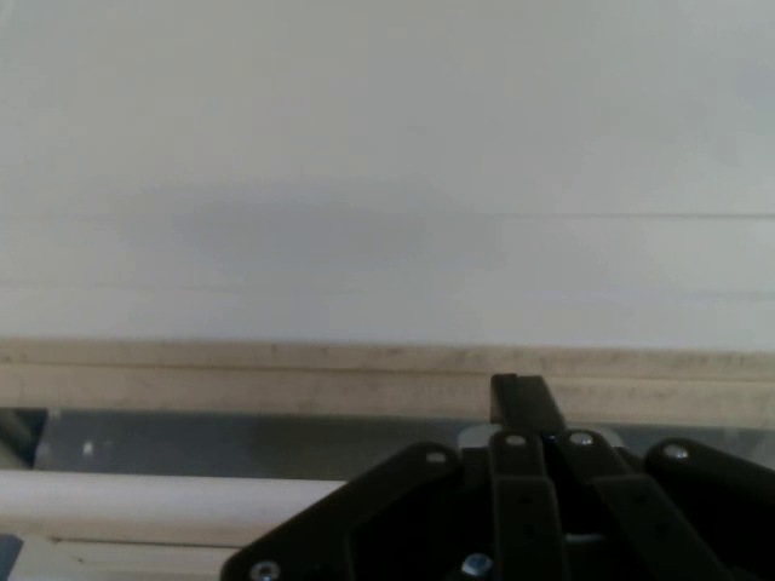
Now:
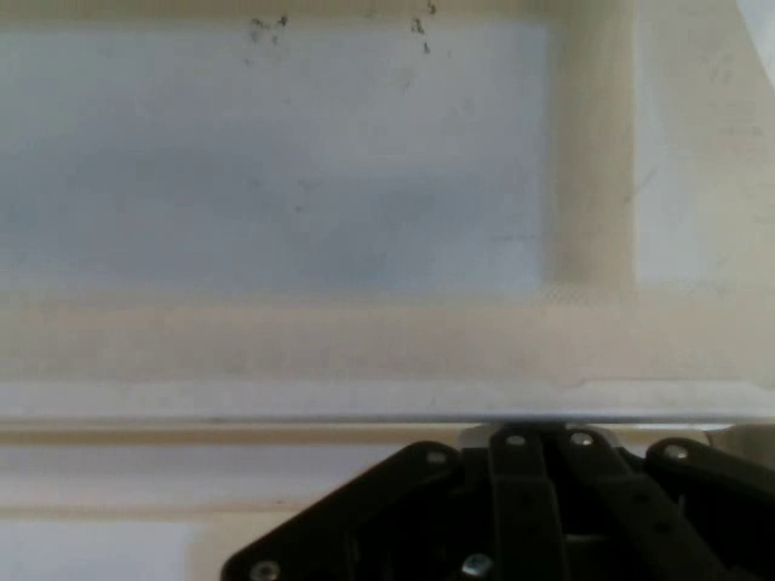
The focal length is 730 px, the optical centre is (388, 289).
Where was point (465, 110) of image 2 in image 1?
out of view
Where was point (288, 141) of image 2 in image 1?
out of view
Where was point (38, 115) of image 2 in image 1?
out of view
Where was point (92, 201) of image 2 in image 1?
out of view
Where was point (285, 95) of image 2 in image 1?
out of view
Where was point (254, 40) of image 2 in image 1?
out of view
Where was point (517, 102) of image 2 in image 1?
out of view
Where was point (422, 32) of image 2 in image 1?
out of view
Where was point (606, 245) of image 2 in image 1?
out of view
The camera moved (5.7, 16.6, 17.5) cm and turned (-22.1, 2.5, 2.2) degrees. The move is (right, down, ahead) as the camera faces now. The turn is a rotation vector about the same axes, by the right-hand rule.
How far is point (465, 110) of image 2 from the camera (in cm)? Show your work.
Same point in image 1: out of view, so can't triangulate
Estimated depth ≈ 32.9 cm
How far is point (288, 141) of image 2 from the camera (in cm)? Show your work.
Same point in image 1: out of view, so can't triangulate
Estimated depth ≈ 32.9 cm
